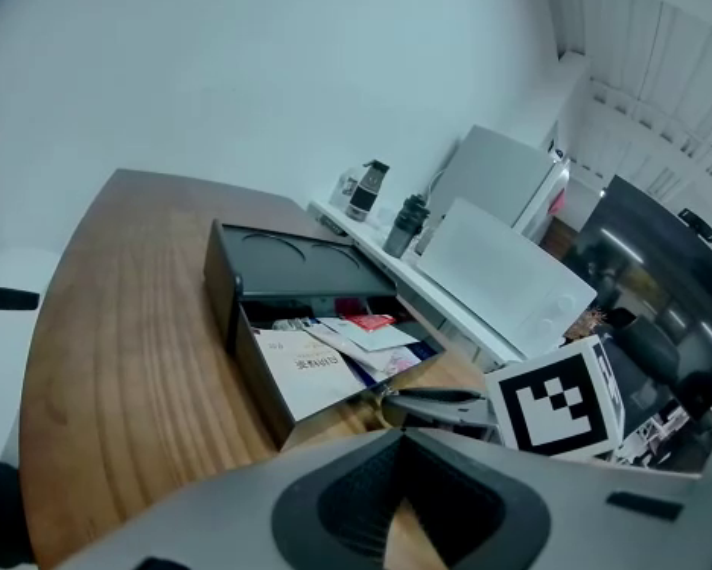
The distance from the camera to point (437, 137) is 1088 mm.
In the real scene, point (298, 233) and point (235, 338) are separated by 435 mm, point to point.
The scene depth at point (298, 233) is 609 mm.
In the real scene, point (556, 376) and point (502, 189) are separated by 1151 mm, point to point.
The 3D distance between point (437, 137) and point (591, 201) comes to 3577 mm.
The distance from the camera to point (235, 338) is 216 mm.
